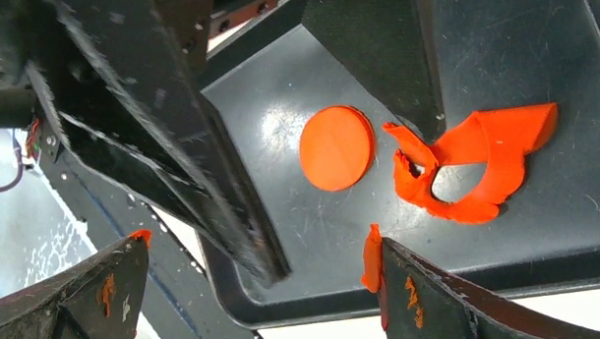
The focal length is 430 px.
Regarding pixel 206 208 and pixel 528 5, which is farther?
pixel 528 5

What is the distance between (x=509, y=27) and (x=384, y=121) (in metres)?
0.093

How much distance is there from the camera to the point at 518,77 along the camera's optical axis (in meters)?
0.262

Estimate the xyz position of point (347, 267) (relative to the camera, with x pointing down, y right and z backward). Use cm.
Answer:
(7.8, 3.7, -33.5)

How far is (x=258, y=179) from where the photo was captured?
0.379 metres

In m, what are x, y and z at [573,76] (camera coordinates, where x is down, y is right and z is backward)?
(-0.051, 0.150, -0.247)

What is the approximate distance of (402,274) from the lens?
0.120 metres

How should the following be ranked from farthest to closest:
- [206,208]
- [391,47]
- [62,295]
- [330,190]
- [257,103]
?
[257,103]
[330,190]
[391,47]
[206,208]
[62,295]

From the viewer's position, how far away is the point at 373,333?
0.327 meters

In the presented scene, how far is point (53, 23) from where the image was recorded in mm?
91

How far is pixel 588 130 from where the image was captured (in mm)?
245

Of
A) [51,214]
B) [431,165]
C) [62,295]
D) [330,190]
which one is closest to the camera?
[62,295]

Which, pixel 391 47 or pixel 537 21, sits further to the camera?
pixel 537 21

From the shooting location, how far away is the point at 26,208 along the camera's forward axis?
2.129 feet

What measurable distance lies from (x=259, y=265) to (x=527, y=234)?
0.206m

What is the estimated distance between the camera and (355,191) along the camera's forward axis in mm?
326

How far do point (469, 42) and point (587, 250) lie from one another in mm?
139

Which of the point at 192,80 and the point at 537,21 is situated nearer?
the point at 192,80

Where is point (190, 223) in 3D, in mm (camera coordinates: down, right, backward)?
(17, -35, -133)

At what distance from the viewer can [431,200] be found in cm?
29.1

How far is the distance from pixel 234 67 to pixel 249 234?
0.293 metres

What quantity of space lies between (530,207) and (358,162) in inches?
4.47

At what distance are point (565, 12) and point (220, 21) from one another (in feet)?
0.650
